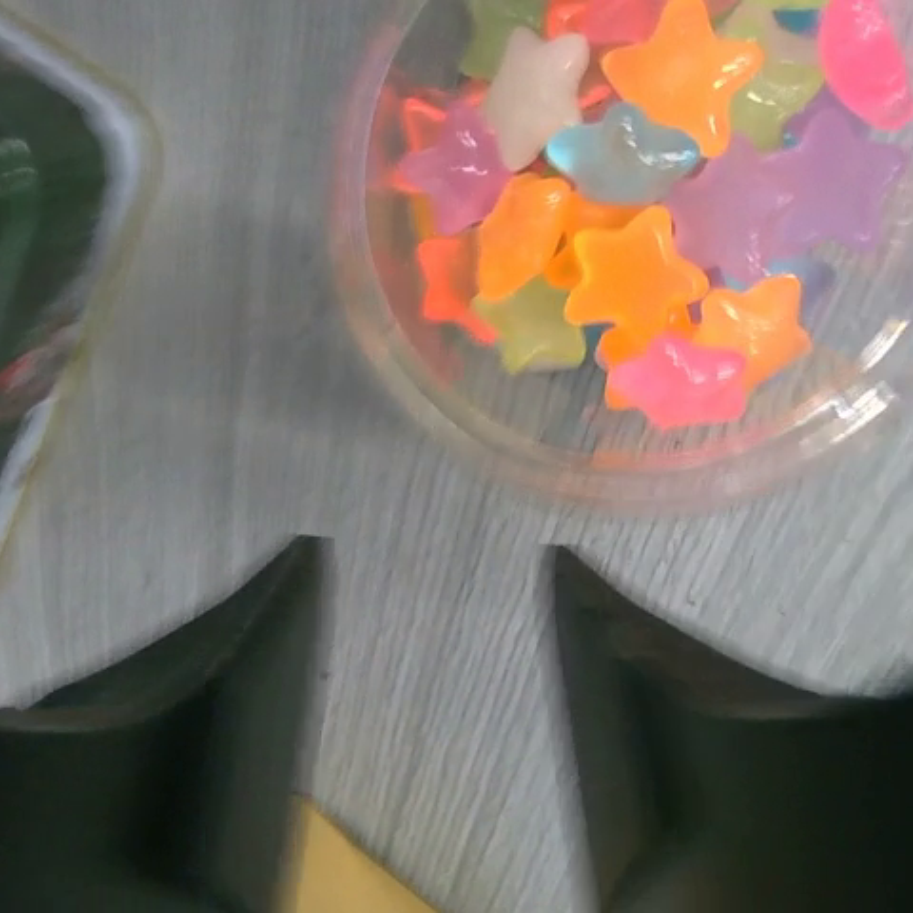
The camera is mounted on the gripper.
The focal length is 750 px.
In the left-right direction, how far is the candies @ (630, 269) from the fingers? Reply in plain English.
Answer:
Close to 3.1 cm to the right.
